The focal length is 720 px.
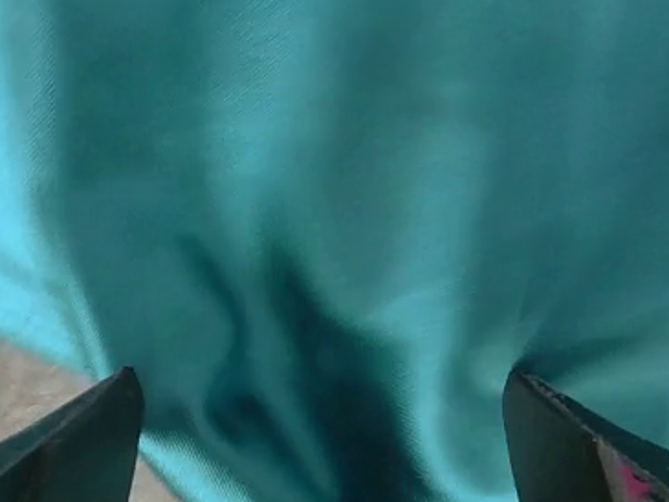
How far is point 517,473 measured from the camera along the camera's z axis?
0.134 metres

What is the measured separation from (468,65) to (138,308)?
3.20 inches

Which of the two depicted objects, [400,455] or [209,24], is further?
[400,455]

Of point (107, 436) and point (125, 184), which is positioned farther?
point (125, 184)

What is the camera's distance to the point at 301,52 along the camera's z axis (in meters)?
0.136

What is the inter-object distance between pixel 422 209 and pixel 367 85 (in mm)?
26

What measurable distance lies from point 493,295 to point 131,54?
8.5 centimetres

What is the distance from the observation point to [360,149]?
141mm

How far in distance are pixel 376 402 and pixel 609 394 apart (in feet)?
0.163

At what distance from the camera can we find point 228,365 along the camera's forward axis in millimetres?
155

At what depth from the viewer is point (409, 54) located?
0.133 meters

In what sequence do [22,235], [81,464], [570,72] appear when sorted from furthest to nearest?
[22,235]
[570,72]
[81,464]

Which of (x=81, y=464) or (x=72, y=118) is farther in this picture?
(x=72, y=118)

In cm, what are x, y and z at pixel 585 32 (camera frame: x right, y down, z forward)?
(4.4, -3.8, 12.8)

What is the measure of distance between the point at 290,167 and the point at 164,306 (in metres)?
0.040

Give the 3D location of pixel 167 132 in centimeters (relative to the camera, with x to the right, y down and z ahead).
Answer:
(-3.3, -2.3, 14.2)

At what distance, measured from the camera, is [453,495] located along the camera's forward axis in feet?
0.536

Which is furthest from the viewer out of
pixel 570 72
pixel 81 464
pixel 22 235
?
pixel 22 235

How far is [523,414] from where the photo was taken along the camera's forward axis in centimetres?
13.2

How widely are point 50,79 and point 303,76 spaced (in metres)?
0.047

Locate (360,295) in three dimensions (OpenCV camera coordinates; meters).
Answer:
(0.005, 0.009, 0.149)

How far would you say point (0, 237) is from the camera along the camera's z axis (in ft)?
0.514

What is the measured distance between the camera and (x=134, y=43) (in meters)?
0.135
